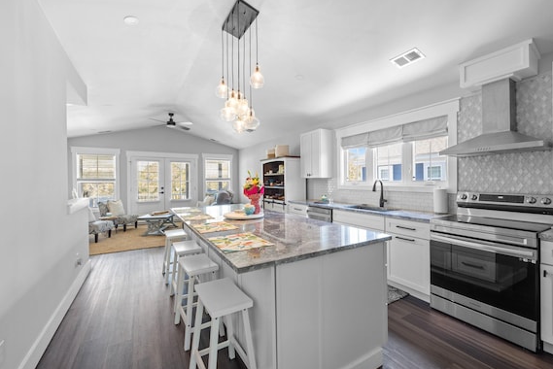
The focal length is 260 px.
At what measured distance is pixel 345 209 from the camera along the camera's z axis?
3.62m

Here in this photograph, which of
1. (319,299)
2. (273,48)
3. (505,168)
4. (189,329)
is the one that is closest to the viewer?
(319,299)

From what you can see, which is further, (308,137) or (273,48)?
(308,137)

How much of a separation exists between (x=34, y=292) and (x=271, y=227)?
72.9 inches

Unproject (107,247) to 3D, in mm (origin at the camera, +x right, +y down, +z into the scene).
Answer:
(-3374, 1247, 5177)

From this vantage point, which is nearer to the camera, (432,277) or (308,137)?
(432,277)

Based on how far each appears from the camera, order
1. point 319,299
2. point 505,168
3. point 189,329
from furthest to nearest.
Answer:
point 505,168 → point 189,329 → point 319,299

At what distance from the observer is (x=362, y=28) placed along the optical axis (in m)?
2.47

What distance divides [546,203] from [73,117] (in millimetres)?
7248

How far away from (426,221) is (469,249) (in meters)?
0.45

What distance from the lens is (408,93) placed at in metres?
3.36

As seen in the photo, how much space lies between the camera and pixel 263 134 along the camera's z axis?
6.59 meters

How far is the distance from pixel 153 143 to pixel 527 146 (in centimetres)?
834

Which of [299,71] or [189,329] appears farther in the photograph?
[299,71]

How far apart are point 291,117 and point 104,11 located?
335 cm

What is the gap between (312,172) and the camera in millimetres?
4873

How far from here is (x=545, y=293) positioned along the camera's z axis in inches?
74.6

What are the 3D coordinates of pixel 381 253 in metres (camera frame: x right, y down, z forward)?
(0.76, 0.50, 1.86)

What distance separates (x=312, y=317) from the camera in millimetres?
1541

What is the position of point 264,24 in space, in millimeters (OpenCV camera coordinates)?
(-122, -1689, 2685)

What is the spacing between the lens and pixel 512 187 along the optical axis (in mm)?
2468

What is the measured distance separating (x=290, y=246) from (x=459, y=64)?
2.62m

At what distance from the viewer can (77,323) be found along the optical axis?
2468 mm
